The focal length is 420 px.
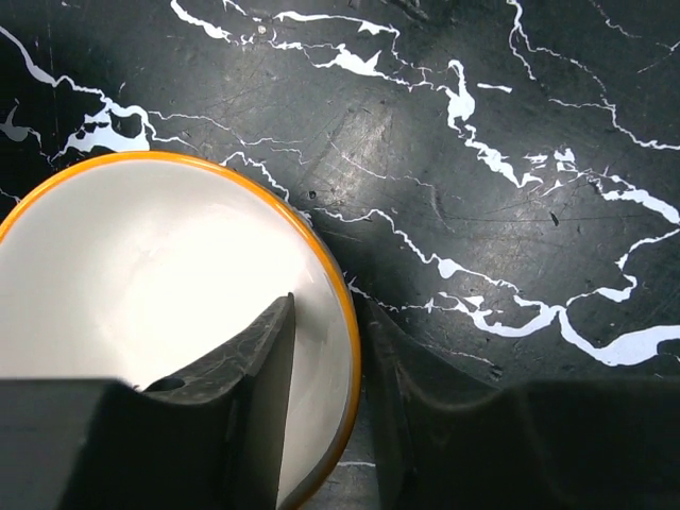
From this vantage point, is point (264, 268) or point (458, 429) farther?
point (264, 268)

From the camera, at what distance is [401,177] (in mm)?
147

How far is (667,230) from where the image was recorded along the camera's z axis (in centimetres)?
13.8

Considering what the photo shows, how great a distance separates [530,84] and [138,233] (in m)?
0.140

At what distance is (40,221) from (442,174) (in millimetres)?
127

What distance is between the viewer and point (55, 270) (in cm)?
13.1

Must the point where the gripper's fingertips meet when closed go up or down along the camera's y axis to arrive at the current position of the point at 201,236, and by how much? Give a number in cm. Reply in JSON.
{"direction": "up", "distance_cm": 2.6}

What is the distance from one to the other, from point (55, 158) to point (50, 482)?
17.0cm

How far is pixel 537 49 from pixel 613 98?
0.030 meters

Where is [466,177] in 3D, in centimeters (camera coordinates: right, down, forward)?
(4.7, -2.8, 14.4)

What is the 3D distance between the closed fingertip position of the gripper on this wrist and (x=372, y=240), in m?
0.030

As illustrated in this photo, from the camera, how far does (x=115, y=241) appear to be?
0.449 feet

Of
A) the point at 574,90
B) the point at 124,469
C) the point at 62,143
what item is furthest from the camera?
the point at 62,143

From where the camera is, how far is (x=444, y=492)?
0.115 feet

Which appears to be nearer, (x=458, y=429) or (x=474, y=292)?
(x=458, y=429)

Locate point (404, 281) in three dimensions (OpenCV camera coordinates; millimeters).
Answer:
(26, 8, 151)

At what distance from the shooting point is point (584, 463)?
3.0 centimetres

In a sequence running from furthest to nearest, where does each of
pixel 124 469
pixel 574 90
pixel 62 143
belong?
pixel 62 143 → pixel 574 90 → pixel 124 469

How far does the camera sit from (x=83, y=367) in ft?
0.471

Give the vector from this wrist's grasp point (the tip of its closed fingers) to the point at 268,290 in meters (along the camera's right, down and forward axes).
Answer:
(-0.021, -0.007, 0.001)

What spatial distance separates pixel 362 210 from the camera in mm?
150

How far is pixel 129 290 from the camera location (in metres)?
0.146

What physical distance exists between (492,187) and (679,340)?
8.3 cm

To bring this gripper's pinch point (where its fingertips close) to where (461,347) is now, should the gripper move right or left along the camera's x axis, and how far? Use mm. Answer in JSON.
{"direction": "right", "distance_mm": 49}

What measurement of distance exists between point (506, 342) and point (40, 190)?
15.6cm

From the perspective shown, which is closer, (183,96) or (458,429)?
(458,429)

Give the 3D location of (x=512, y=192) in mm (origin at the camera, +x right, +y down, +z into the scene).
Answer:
(62, -22, 143)
